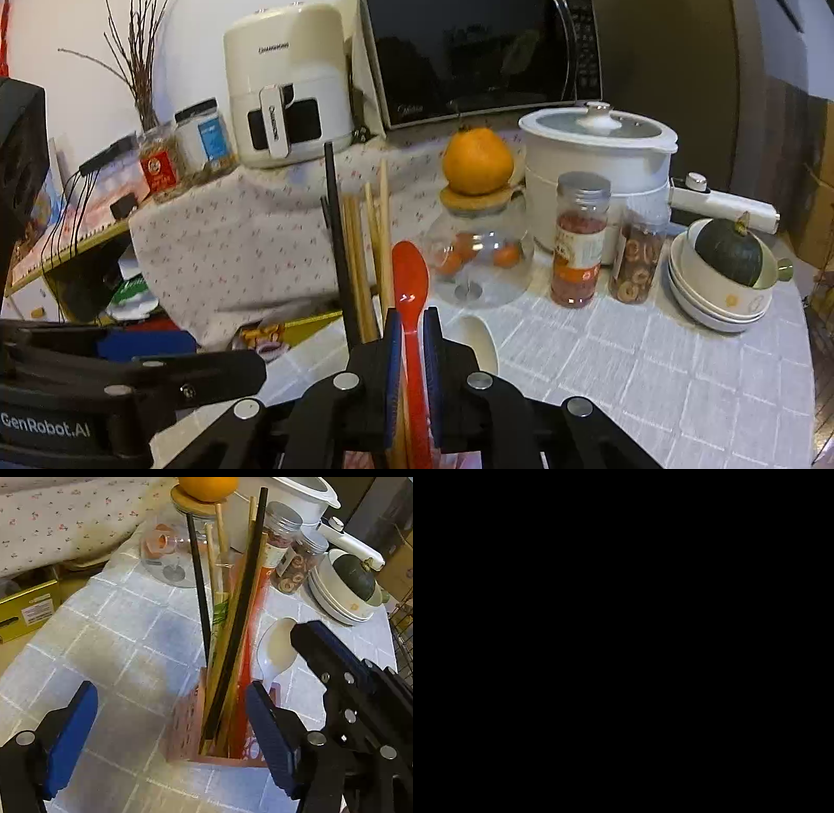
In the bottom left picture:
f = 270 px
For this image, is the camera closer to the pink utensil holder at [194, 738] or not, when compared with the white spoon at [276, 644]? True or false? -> true
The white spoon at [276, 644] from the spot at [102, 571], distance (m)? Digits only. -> 0.281
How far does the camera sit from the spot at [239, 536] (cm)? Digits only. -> 43.8
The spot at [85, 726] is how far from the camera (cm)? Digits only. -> 9.9
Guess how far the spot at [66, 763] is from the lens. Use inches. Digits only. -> 3.0
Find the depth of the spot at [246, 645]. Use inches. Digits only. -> 7.4
